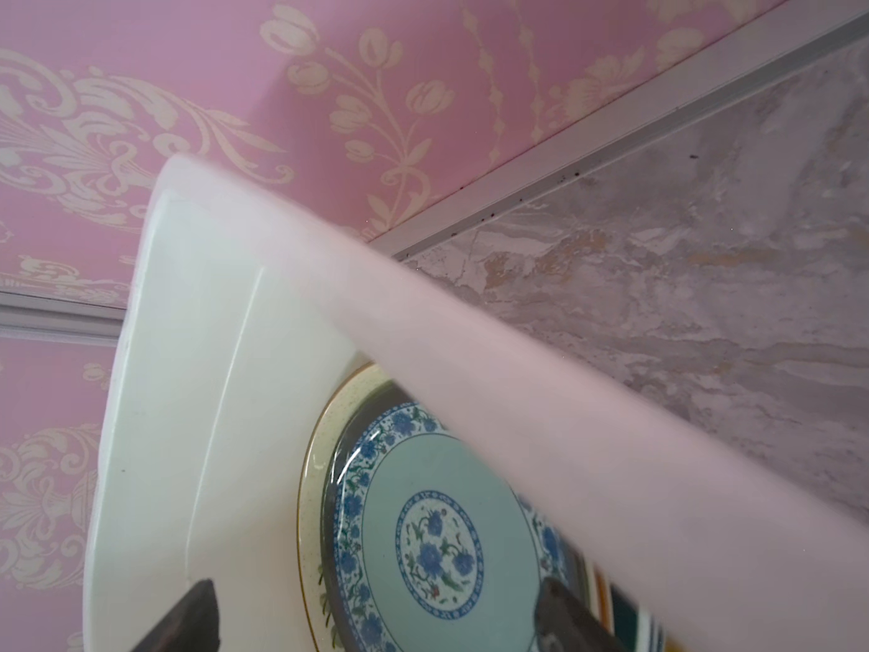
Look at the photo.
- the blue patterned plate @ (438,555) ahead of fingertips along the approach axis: 81 millimeters
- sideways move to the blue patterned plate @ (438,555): right 34 millimeters
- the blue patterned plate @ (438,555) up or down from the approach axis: down
